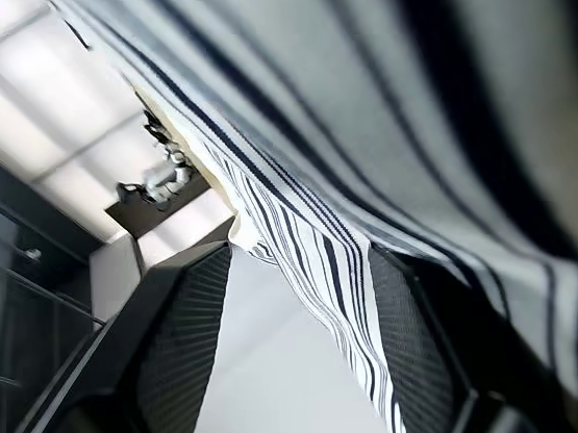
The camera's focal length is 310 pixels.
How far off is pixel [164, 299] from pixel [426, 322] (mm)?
I'd say 52 millimeters.
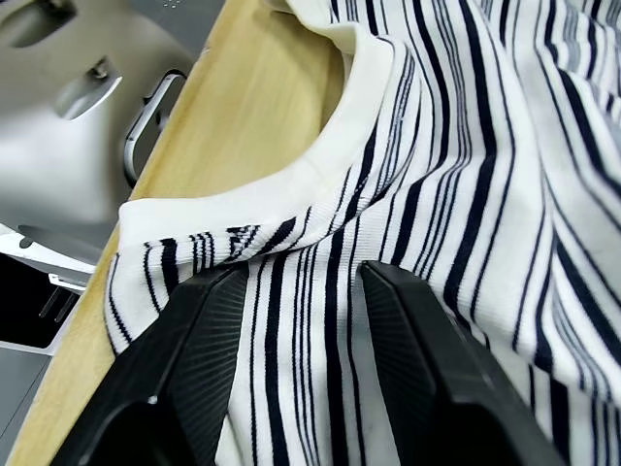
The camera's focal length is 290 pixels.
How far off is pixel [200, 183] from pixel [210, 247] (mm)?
I'd say 32 millimeters.
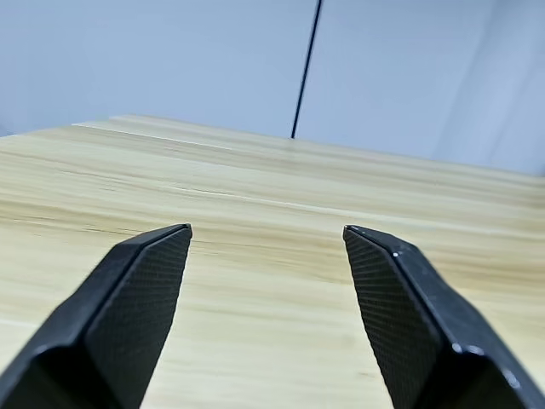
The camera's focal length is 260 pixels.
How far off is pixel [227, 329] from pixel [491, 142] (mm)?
I'd say 1071 millimeters.
